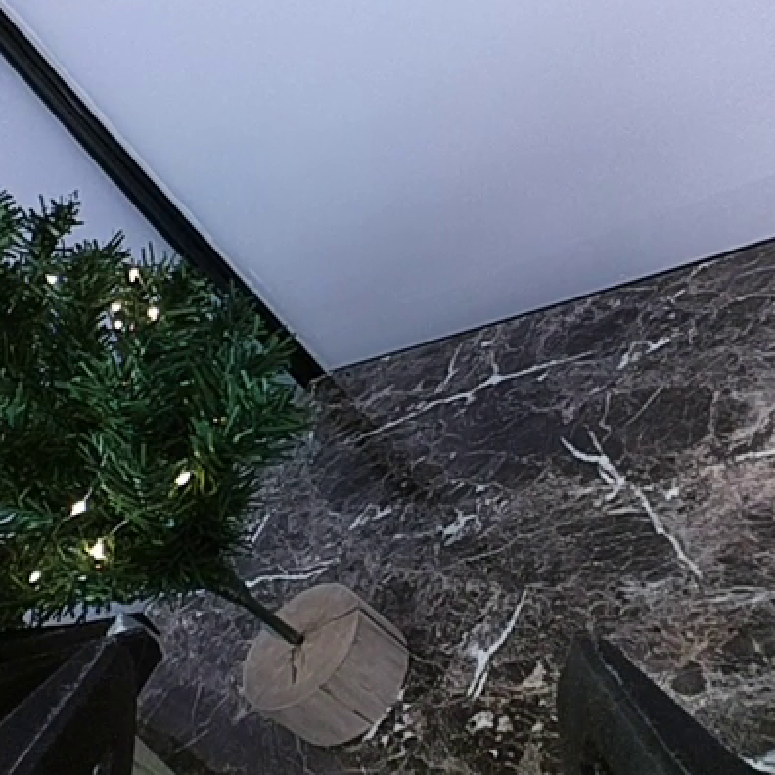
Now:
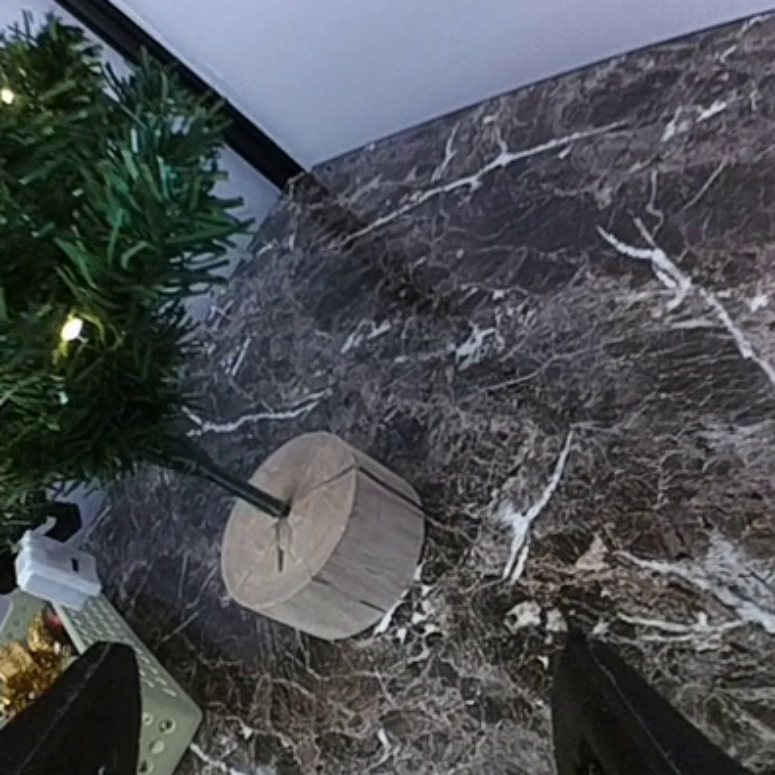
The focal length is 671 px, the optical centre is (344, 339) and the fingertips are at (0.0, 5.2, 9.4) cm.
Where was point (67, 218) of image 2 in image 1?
[180, 401]
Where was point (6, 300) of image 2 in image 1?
[147, 453]
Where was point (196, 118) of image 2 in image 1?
[274, 345]
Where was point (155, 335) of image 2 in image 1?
[234, 490]
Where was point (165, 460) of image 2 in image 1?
[216, 587]
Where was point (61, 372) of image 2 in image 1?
[170, 506]
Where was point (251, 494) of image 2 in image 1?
[276, 623]
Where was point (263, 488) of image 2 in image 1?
[284, 621]
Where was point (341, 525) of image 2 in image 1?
[345, 649]
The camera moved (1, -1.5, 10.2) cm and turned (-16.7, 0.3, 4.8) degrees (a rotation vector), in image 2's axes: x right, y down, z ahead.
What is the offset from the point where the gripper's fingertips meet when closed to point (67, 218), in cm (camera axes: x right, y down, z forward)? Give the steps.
In image 1: (180, 401)
Lens distortion: too large to triangulate
Estimated depth ≈ 17.2 cm
Right of the camera ≈ -7.6 cm
Down from the camera ≈ -3.3 cm
From the fingertips = (right, down, depth) − fingertips = (-7.6, -3.3, 17.2) − (0.0, 5.2, 9.4) = (-7.6, -8.5, 7.8) cm
Between the fingers? no
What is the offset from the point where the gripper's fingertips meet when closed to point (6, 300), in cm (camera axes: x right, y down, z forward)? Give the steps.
In image 1: (147, 453)
Lens distortion: too large to triangulate
Estimated depth ≈ 16.3 cm
Right of the camera ≈ -9.0 cm
Down from the camera ≈ -1.0 cm
From the fingertips = (right, down, depth) − fingertips = (-9.0, -1.0, 16.3) − (0.0, 5.2, 9.4) = (-9.0, -6.2, 6.9) cm
Between the fingers? no
